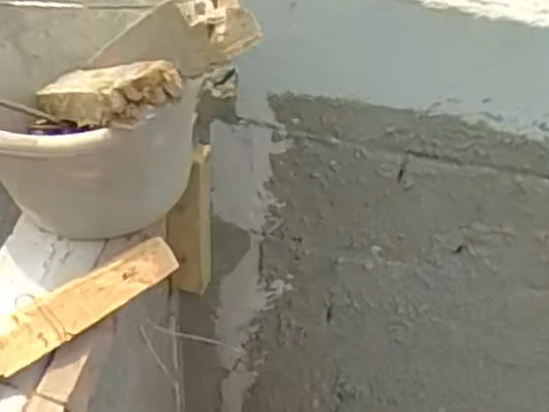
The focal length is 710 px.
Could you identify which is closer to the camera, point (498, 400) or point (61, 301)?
point (61, 301)

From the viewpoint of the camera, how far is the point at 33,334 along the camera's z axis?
23.88 inches

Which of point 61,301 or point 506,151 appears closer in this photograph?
point 61,301

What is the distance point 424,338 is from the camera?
1.108 meters

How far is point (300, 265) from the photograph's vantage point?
104.7 centimetres

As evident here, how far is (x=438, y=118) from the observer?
818 mm

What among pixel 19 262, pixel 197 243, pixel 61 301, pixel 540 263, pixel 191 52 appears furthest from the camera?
pixel 197 243

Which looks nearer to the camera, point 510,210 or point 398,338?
point 510,210

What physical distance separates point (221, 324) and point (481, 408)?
1.577 feet

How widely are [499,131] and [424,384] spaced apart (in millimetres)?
557

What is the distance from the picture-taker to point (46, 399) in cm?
60.8

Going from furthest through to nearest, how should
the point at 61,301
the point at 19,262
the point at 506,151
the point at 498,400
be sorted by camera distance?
the point at 498,400, the point at 506,151, the point at 19,262, the point at 61,301

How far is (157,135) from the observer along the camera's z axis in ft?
1.974

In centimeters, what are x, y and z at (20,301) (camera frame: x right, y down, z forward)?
(-22.4, 8.5, 63.0)

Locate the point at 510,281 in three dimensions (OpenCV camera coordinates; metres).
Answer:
(0.332, 0.106, 0.982)

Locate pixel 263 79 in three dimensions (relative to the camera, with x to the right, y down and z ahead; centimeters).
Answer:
(-1.3, -15.5, 86.7)

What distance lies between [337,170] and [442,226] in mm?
162

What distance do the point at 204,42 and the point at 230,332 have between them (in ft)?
2.659

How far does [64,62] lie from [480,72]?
454 mm

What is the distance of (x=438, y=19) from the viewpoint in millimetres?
728

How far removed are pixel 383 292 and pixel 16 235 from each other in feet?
1.782

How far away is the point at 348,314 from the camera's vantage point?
1109mm

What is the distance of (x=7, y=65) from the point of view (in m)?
0.746
